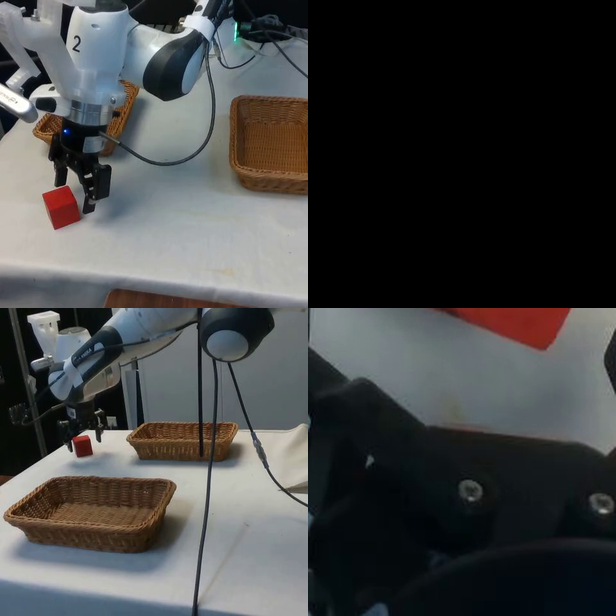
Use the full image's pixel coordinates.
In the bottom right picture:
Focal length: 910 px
1. Please tell me the depth of point 323,337 as seen from the camera. Report lengths in centimetres. Leave out the unit.
27.3
2. Check whether the distance from the camera to point 577,359 is below 10 cm. Yes or no?
no
3. Point 606,441: less than 59 cm from camera? Yes or no?
yes
4. Tell me the distance from the viewpoint to point 396,329. Report lengths in centimetres. Leave out the unit.
27.7
5. What depth would a depth sensor at the camera report for point 586,350 (centimetres)? Leave out the unit.
29.5
6. How far off is point 444,369 from whoever took this picture (centimetres)? Leave out the unit.
28.7
